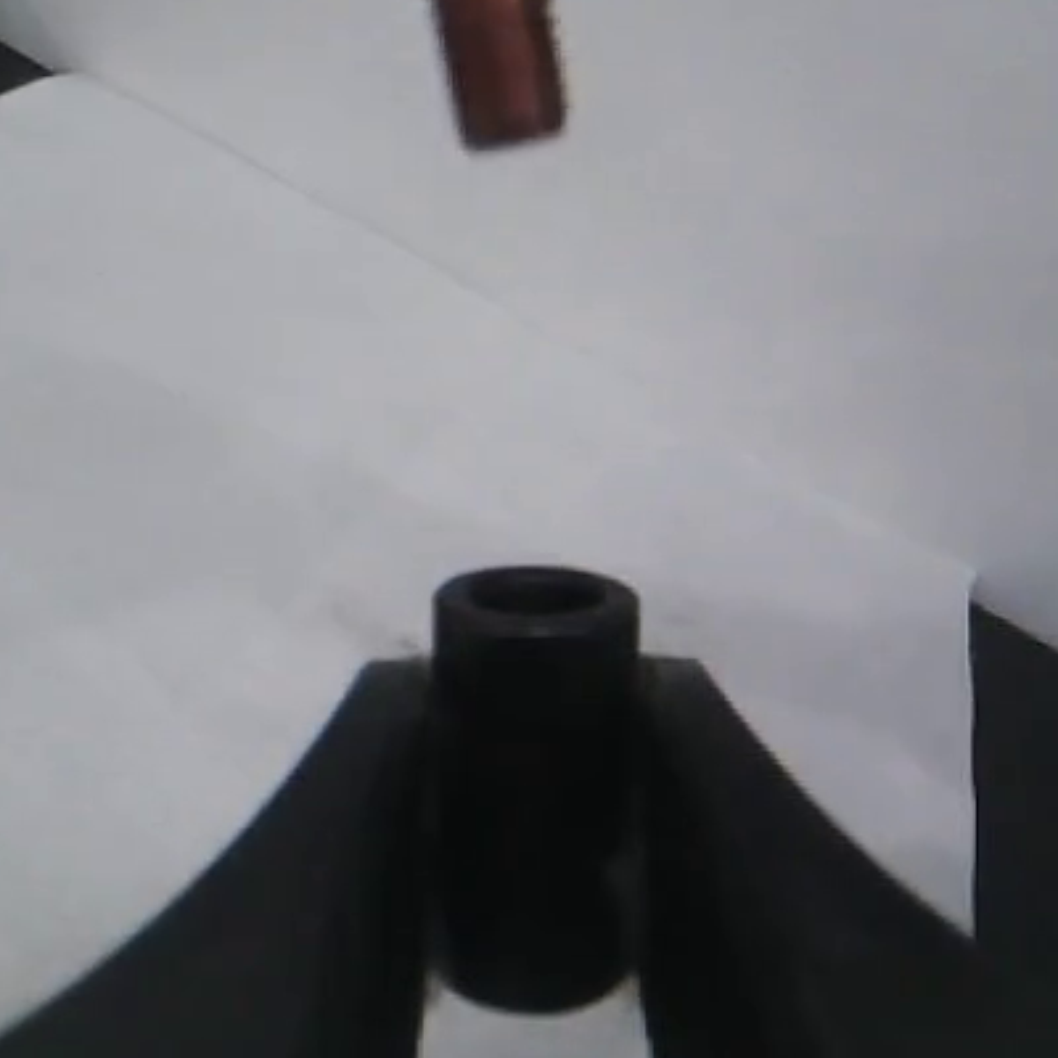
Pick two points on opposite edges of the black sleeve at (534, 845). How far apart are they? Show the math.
True size ≈ 3.6 cm
Edges: (534, 567), (534, 1014)
Apparent size = 1014 - 567 = 447 px
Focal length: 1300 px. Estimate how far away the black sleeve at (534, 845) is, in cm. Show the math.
Depth = focal length × true size / apparent size = 1300 × 3.6 / 447 = 10.5 cm
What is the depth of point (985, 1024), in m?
0.07
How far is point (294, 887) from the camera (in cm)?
7.9
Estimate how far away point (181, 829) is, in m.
0.38
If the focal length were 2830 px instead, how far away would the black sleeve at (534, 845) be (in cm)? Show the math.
Depth = focal length × true size / apparent size = 2830 × 3.6 / 447 = 22.8 cm
